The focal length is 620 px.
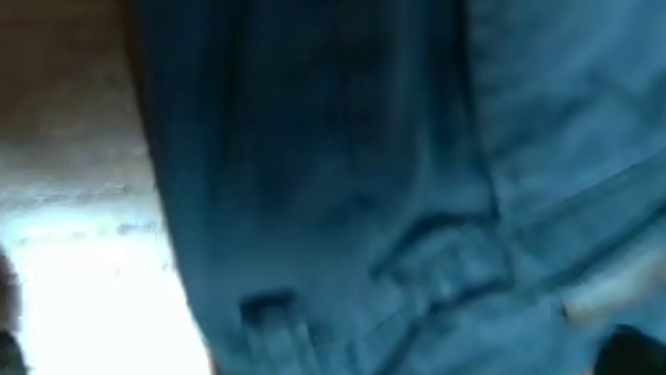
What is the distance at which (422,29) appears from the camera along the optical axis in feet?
0.36

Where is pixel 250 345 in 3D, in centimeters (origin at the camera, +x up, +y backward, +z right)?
(-3.0, -11.8, -1.6)

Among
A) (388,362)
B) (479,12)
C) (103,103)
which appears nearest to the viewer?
(103,103)

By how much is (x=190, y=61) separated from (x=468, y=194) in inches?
2.56

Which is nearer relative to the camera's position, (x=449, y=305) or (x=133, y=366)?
(x=133, y=366)

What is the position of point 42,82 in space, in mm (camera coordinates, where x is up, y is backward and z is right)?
(15, -87, -42)

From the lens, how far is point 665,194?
0.15 m

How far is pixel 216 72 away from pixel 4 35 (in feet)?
0.10

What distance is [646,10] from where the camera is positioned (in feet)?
0.42

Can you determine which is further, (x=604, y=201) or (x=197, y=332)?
(x=604, y=201)

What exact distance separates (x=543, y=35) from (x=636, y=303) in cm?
9.2

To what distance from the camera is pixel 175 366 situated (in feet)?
0.38

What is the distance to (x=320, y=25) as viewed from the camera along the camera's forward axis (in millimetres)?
101

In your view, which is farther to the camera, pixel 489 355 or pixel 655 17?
pixel 489 355

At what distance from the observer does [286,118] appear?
4.08 inches

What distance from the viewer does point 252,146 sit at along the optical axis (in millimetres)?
103

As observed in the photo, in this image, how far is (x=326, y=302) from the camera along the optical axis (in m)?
0.12

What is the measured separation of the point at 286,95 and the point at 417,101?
0.03 m

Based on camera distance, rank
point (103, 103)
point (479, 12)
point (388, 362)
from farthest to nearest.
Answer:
point (388, 362), point (479, 12), point (103, 103)

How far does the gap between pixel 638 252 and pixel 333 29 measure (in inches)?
4.13

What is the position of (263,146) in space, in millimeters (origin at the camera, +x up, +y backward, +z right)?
(7, -104, -12)

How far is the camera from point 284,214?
0.11 metres
